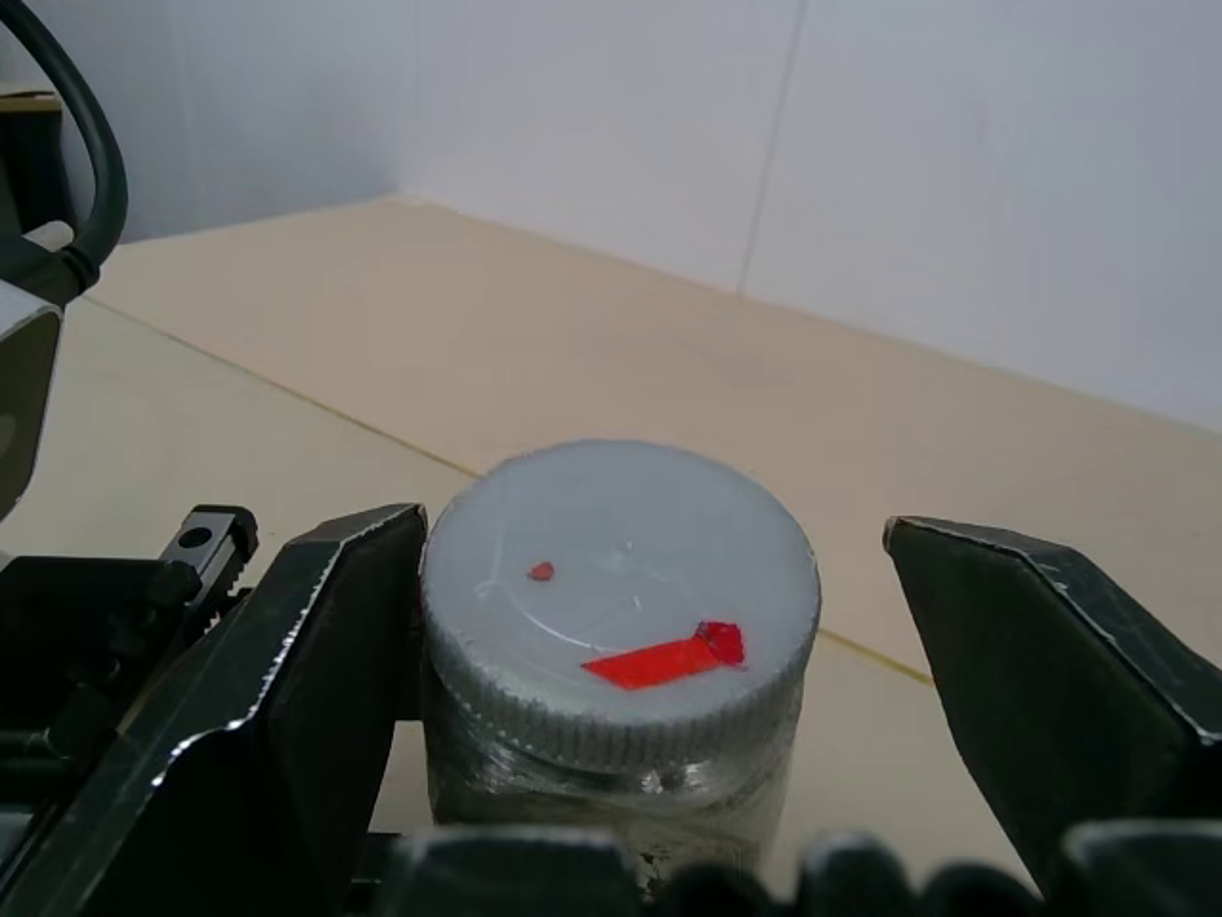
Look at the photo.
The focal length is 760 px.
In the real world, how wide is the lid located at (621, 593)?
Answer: 41 millimeters
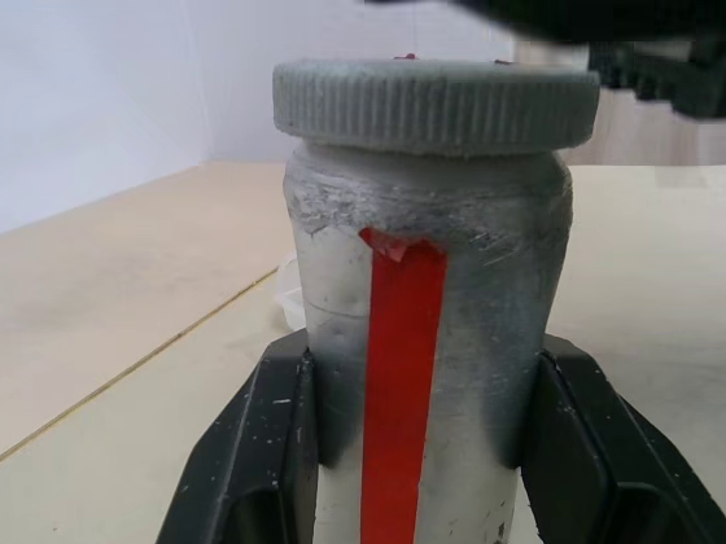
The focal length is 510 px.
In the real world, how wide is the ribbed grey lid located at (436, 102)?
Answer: 11 millimeters
